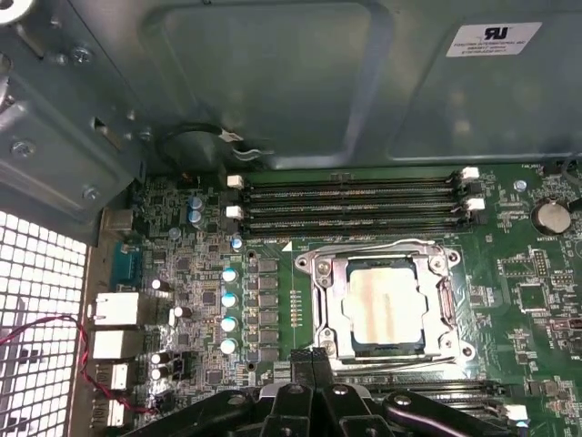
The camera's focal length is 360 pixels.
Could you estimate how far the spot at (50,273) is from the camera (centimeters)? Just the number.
16.4
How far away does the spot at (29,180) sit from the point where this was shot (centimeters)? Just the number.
14.1
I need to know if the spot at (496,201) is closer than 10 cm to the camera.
no
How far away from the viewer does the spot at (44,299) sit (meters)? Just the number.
0.159
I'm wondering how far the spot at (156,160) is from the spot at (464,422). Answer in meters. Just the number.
0.198
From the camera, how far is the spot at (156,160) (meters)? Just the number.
0.217
